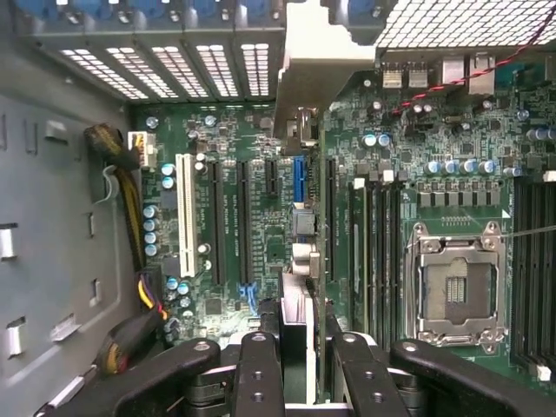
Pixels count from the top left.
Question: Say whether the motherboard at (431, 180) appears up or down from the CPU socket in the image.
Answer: up

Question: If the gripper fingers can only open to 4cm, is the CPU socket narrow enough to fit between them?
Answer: no

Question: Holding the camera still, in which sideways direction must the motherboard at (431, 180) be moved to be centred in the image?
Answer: left

